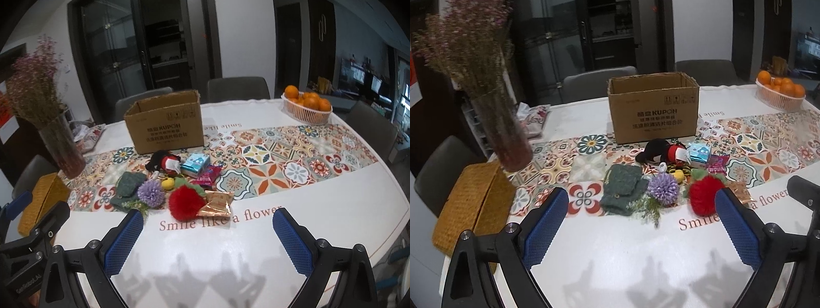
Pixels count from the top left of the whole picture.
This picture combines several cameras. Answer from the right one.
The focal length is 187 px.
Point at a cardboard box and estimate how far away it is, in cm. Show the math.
Position in the image: (654, 108)
Edge pixels: (610, 112), (698, 102)
Apparent span = sqrt((698 - 610)^2 + (112 - 102)^2) = 89 px
True span ≈ 22.9 cm
Distance = focal length * true span / apparent span = 187 * 22.9 / 89 = 48.1 cm
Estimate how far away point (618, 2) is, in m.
2.77
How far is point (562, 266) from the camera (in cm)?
24.9
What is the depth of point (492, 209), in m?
0.28
